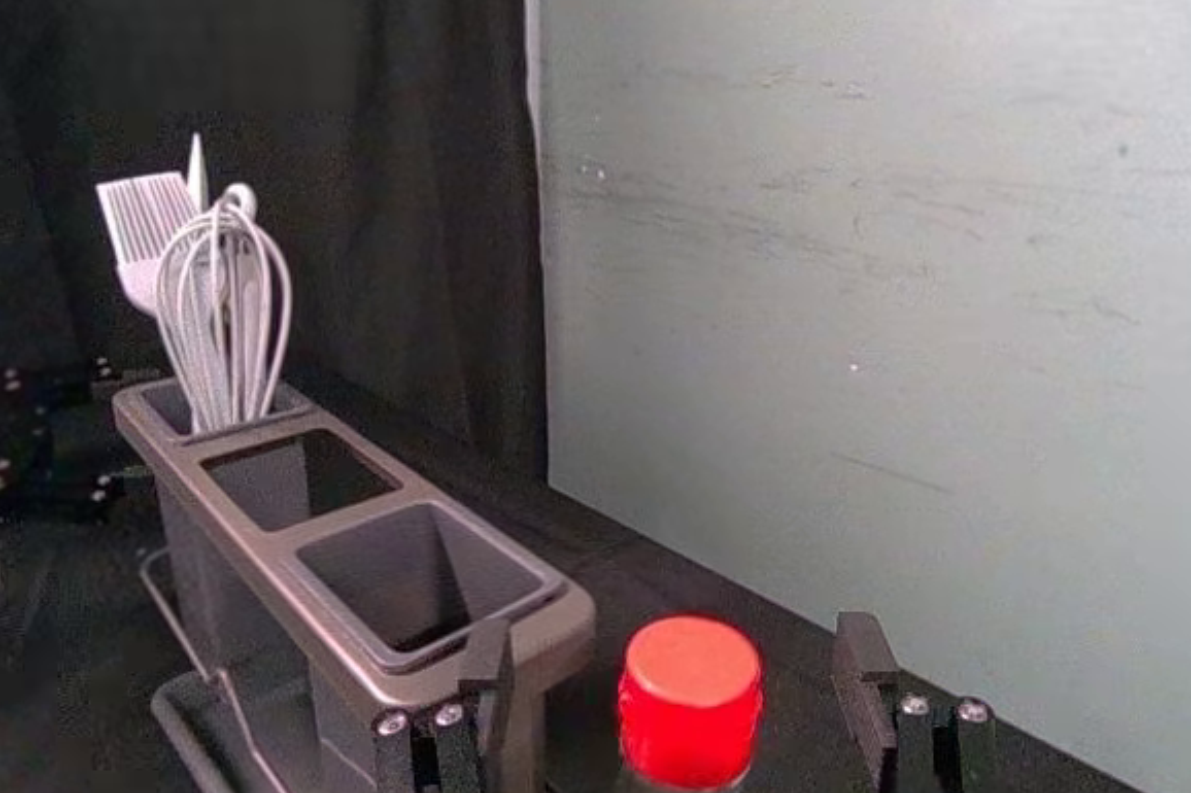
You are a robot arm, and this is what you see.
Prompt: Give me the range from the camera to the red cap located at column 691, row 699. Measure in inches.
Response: 6.7

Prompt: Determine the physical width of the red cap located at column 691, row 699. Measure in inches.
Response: 1.3

